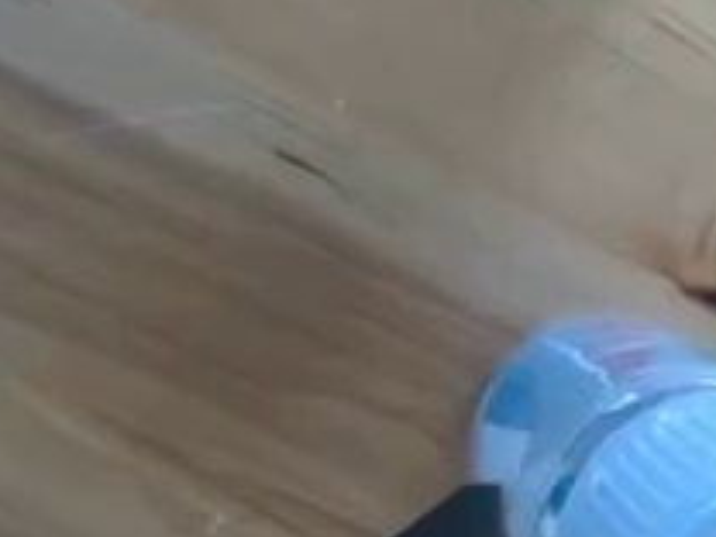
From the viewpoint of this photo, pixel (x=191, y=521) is 0.15 metres away.
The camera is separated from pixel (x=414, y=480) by 0.15 metres.
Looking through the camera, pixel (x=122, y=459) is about 0.15 metres away.
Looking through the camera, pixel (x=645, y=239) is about 0.15 metres away.
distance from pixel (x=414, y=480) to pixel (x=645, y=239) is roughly 0.04 metres
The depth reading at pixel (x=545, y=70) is 0.14 metres.
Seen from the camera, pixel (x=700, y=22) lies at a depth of 0.15 metres.
